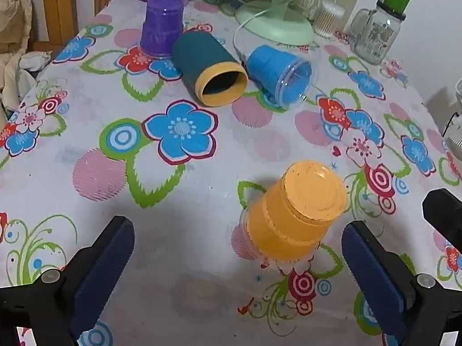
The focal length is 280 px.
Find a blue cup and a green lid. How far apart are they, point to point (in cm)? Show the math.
Blue cup: pixel (283, 75), depth ≈ 33.1 cm
Green lid: pixel (396, 0), depth ≈ 45.3 cm
Offset across the image ≈ 35.2 cm
Depth offset = 45.3 − 33.1 = 12.2 cm
Distance = √(offset across the image² + depth offset²) = √(35.2² + 12.2²) = 37.3 cm
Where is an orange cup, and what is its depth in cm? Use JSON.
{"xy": [289, 221], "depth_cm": 19.1}
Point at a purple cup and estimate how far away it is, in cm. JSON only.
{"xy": [164, 14], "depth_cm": 33.8}
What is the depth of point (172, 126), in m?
0.309
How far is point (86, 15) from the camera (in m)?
0.602
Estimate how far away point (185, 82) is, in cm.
36.3
